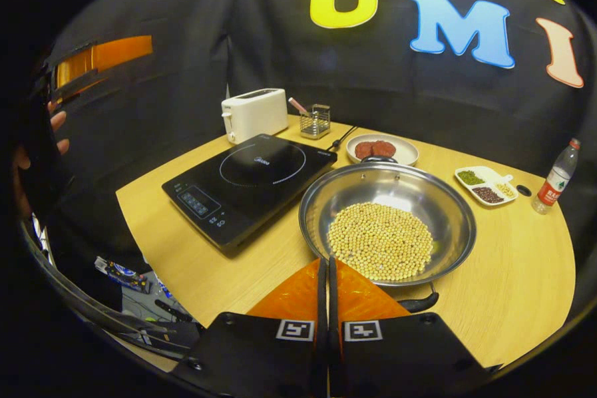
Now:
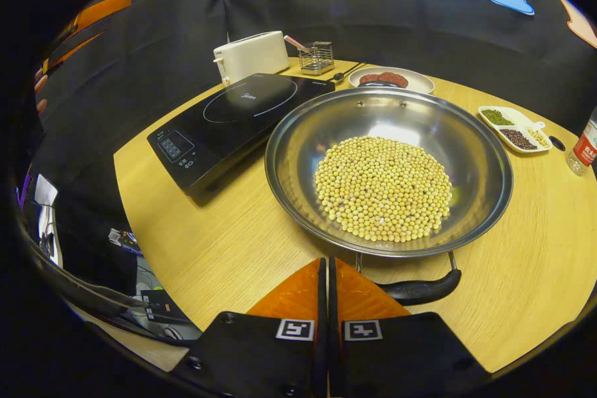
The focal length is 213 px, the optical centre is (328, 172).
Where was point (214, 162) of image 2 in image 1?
[246, 224]
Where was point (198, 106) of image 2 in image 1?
[211, 162]
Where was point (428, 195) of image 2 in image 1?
[415, 247]
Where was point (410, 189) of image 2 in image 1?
[402, 244]
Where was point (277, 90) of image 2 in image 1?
[285, 156]
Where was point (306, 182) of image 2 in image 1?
[324, 243]
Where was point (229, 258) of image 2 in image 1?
hidden
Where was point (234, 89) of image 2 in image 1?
[245, 149]
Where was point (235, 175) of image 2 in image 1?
[260, 233]
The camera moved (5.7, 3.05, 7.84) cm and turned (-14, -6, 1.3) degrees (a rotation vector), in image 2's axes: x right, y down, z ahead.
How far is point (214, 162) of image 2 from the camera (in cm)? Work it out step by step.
Same point in image 1: (246, 224)
Lens distortion: too large to triangulate
Estimated depth ≈ 25.0 cm
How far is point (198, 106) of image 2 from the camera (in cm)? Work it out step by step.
Same point in image 1: (211, 162)
Lens distortion: too large to triangulate
Estimated depth ≈ 38.2 cm
